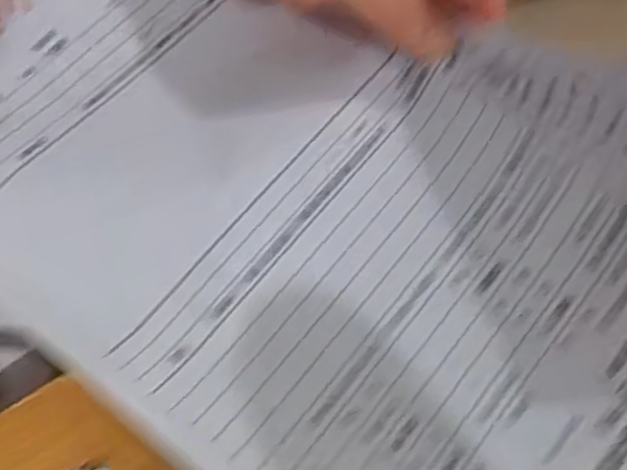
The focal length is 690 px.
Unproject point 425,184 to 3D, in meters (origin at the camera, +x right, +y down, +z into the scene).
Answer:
(0.042, -0.018, 0.287)

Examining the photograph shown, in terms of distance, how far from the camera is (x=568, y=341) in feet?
0.824

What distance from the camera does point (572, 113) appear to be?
0.868 feet

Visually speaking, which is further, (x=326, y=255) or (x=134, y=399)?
(x=326, y=255)

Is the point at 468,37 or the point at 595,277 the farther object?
the point at 468,37

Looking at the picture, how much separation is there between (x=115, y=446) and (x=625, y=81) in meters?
0.204

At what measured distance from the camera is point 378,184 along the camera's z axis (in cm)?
28.5

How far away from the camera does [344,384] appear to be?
240 millimetres

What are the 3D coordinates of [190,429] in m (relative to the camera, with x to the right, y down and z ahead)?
(-0.040, 0.064, 0.217)

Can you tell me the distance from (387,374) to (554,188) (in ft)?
0.300

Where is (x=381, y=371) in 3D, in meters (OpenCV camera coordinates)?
(0.023, 0.048, 0.244)

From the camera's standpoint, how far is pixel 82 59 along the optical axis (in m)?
0.294

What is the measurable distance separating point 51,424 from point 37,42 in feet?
0.555

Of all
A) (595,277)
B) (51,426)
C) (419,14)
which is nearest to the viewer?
(51,426)

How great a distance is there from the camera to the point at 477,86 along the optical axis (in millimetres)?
287

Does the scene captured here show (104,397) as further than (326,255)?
No

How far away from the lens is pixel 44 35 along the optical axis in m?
0.295

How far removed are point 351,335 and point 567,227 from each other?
8.5cm

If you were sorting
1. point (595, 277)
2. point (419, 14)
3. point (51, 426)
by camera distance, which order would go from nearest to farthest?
point (51, 426) < point (595, 277) < point (419, 14)

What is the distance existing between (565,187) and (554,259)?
0.027 metres

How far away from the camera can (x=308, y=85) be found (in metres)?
0.304

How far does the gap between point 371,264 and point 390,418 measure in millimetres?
59

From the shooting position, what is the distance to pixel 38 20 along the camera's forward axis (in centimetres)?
29.8
